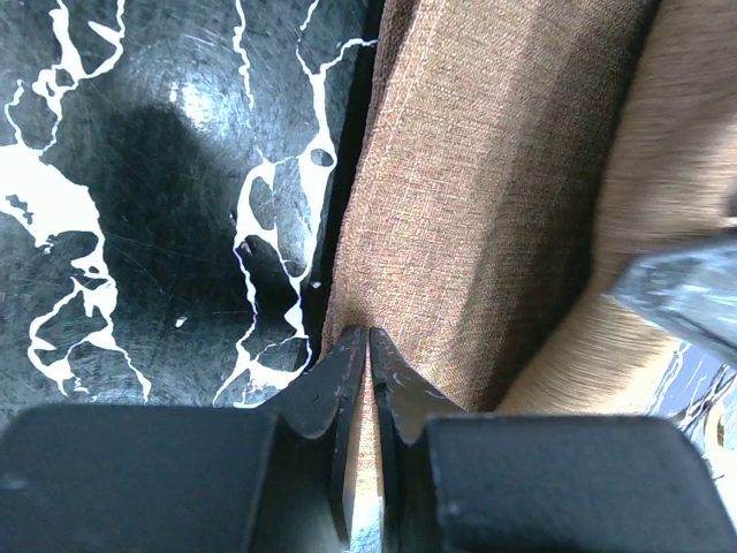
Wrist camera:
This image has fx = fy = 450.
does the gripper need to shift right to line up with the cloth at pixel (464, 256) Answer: Yes
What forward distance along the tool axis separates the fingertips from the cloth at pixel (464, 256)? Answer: 0.026m
